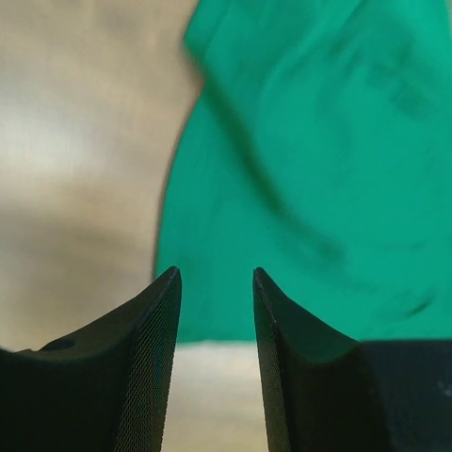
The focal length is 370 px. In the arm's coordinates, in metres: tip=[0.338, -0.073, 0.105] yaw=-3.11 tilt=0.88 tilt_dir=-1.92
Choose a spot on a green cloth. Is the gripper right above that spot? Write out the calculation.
Green cloth: pixel (327, 169)
Where the gripper would land: (161, 251)
Error right in the picture ≈ 0.123 m
Error up in the picture ≈ 0.053 m
Picture right, in the arm's axes = (cos(yaw), sin(yaw)) = (cos(-3.11), sin(-3.11)) = (-1.000, -0.032)
Picture up, in the arm's axes = (-sin(yaw), cos(yaw)) = (0.032, -1.000)
Move = error right * picture right + error up * picture up = 0.123 * (-1.000, -0.032) + 0.053 * (0.032, -1.000) = (-0.121, -0.057) m
Goal = tip + move = (0.338, -0.073) + (-0.121, -0.057) = (0.217, -0.130) m
Length of the move = sqrt((-0.121)^2 + (-0.057)^2) = 0.134 m
Lined up (within 0.02 m)? 0.134 >= 0.02, so no
